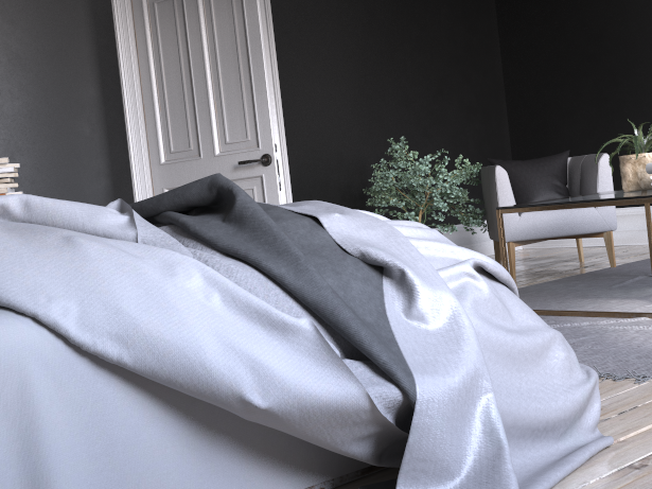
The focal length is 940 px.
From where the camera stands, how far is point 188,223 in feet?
7.71

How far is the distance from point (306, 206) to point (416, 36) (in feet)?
19.6

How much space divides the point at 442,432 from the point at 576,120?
6.97 meters

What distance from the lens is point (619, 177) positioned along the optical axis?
8.34 metres

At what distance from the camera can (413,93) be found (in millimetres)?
8274

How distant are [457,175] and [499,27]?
266cm

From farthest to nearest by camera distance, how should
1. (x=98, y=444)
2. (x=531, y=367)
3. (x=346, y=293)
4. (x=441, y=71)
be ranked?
(x=441, y=71)
(x=531, y=367)
(x=346, y=293)
(x=98, y=444)

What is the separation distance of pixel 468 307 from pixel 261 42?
12.6ft

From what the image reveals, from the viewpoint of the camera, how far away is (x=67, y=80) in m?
6.06

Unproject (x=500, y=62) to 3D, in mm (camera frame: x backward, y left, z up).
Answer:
(-9098, -1670, 1749)

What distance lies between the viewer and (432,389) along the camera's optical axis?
2.09 meters

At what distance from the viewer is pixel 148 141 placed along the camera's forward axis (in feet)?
21.1

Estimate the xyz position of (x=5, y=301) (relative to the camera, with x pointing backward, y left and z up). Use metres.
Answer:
(-1.84, 0.64, -0.11)

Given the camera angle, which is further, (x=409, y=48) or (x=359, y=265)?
(x=409, y=48)

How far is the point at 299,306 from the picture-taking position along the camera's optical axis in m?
2.15

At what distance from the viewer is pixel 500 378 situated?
2355 mm

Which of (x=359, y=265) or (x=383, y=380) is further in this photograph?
(x=359, y=265)

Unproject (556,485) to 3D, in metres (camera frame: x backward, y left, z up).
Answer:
(-2.25, -0.53, -0.56)

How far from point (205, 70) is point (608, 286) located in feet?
9.33

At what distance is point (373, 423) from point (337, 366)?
0.18 m

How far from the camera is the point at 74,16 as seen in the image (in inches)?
241

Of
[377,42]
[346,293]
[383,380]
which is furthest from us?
[377,42]

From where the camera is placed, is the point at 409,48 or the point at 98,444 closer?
the point at 98,444
